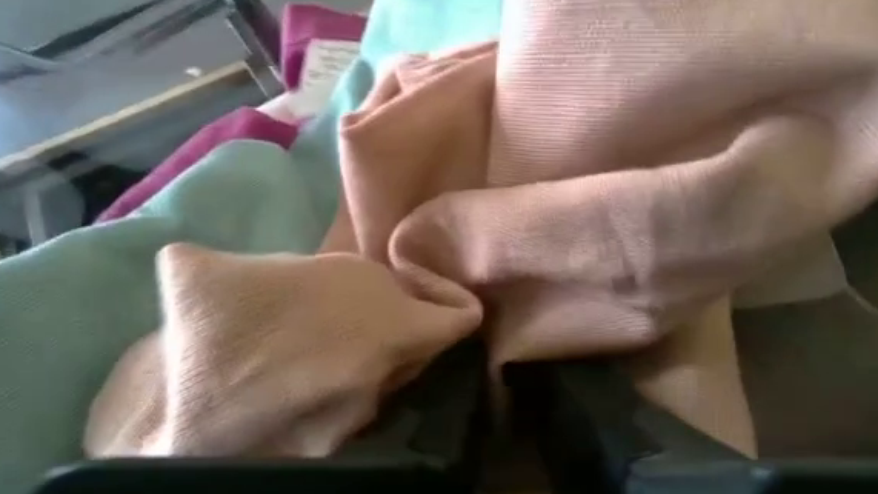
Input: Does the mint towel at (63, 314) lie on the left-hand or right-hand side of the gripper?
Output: left
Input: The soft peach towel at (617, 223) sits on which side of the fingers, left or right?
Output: right
